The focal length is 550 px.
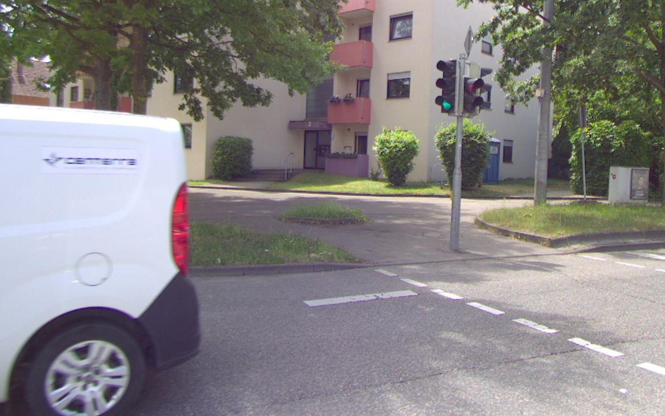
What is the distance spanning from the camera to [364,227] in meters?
11.8

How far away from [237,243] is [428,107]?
22356mm

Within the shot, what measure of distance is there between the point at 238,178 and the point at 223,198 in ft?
0.52

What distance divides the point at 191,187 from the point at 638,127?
928 inches

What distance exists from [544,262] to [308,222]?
5.26 m

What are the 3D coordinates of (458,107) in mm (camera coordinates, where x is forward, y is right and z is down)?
(9294, 2175, -1668)

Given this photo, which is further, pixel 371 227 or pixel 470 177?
pixel 470 177

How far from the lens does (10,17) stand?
9175mm

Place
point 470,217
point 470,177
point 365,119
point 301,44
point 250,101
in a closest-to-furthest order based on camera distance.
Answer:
point 301,44
point 250,101
point 470,217
point 470,177
point 365,119

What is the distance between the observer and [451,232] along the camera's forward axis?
980cm

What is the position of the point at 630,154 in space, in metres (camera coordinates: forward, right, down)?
(20.32, 11.33, -1.95)

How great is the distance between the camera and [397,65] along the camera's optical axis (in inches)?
1015

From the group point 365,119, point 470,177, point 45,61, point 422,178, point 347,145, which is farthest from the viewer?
point 347,145

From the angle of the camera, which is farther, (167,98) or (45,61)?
(167,98)

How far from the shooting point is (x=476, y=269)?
793cm

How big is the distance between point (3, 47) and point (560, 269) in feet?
28.7

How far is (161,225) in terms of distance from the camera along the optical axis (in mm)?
3313

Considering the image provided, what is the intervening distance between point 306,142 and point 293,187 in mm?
26943

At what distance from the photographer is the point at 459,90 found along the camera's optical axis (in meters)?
9.24

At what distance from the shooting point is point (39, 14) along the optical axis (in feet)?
29.9

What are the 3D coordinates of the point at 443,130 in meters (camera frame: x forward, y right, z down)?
(21.70, 4.47, -2.99)

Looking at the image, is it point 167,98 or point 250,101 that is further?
point 167,98

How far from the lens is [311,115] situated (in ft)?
97.7
